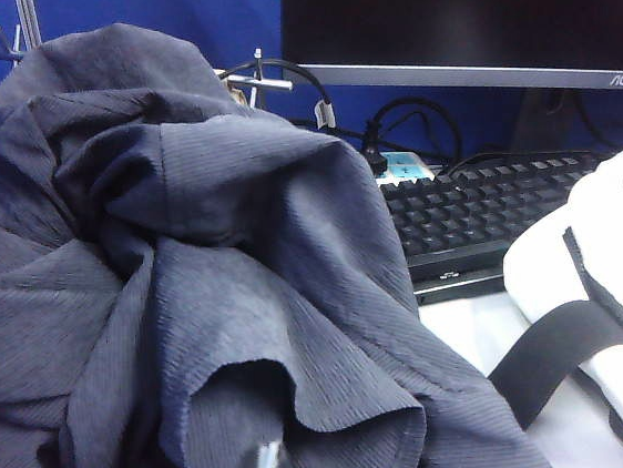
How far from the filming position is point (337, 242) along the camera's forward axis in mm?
228

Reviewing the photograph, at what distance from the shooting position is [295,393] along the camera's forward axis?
172 millimetres

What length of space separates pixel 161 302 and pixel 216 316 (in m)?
0.027

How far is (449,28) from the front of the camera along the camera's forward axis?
42.3 cm

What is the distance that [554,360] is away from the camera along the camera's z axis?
0.259 m

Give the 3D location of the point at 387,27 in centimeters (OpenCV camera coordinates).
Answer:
(6.2, -16.9, 41.7)

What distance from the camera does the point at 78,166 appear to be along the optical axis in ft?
0.781

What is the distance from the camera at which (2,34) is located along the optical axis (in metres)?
0.396

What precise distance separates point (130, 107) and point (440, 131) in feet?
1.401

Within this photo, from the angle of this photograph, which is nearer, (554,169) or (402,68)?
(402,68)

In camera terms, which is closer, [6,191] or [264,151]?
[264,151]

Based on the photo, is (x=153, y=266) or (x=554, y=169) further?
(x=554, y=169)

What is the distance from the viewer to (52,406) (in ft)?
0.642

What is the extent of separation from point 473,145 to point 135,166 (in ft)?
1.582

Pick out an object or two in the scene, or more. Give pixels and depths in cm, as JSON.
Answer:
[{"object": "black keyboard", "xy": [473, 207], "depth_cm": 43.9}]

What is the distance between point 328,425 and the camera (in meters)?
0.186

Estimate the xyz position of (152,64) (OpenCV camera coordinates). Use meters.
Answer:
(-0.089, -0.095, 0.288)

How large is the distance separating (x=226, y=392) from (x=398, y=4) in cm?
35.1
